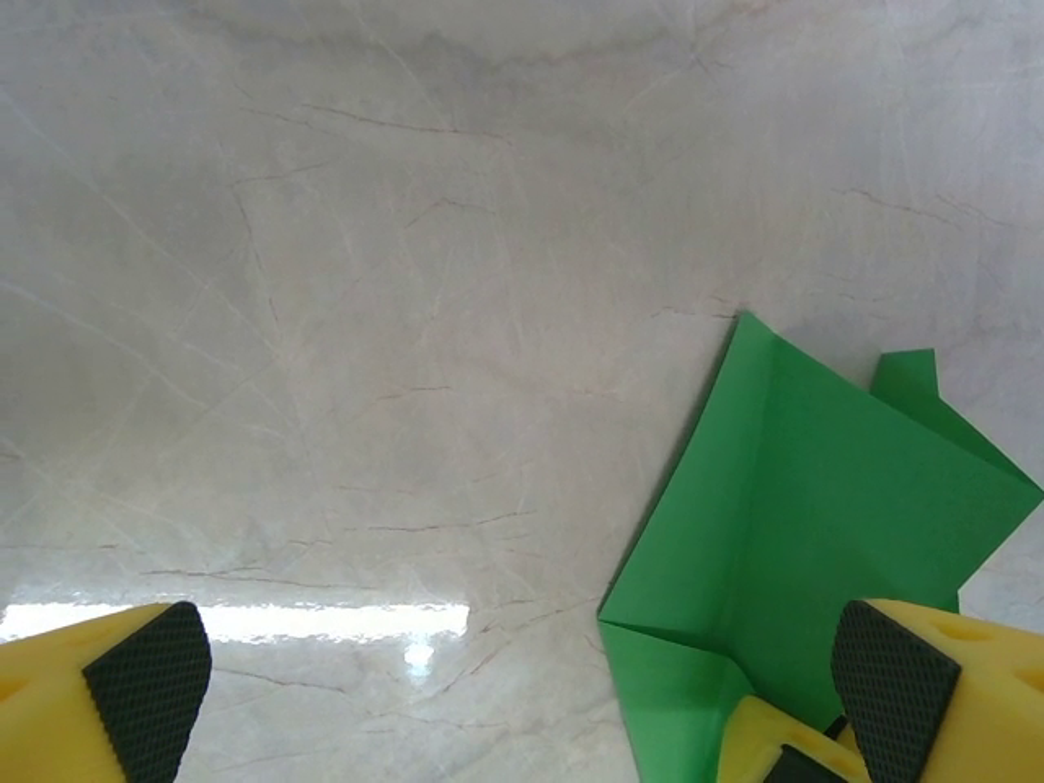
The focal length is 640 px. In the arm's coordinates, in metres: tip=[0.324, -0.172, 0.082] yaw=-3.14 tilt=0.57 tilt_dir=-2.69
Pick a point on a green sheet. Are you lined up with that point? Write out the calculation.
Green sheet: pixel (818, 493)
Going straight down, the gripper lands at: (377, 494)
Gap right in the image ≈ 0.129 m
Gap up in the image ≈ -0.018 m
Image right, in the arm's axes = (cos(yaw), sin(yaw)) = (cos(-3.14), sin(-3.14)) = (-1.000, -0.002)
Image up, in the arm's axes = (-sin(yaw), cos(yaw)) = (0.002, -1.000)
Move = gap right × image right + gap up × image up = 0.129 × (-1.000, -0.002) + (-0.018) × (0.002, -1.000) = (-0.129, 0.018) m
Goal = tip + move = (0.324, -0.172) + (-0.129, 0.018) = (0.195, -0.154) m
Length of the move = √((-0.129)² + 0.018²) = 0.130 m
Lined up (within 0.02 m)? 0.130 ≥ 0.02, so no
